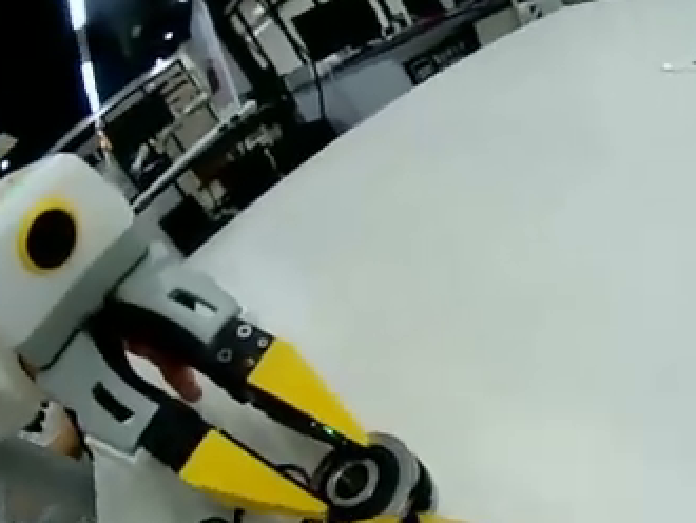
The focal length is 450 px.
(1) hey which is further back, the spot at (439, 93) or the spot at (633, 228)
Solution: It's the spot at (439, 93).
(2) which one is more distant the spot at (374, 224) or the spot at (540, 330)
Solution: The spot at (374, 224) lies farther out.
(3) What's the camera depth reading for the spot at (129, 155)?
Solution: Looks like 3.253 m.
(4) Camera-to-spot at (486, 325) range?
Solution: About 0.184 m.
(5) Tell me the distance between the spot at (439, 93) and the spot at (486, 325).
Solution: Straight line: 0.501 m.
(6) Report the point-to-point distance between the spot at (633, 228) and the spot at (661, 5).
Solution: That's roughly 0.690 m.
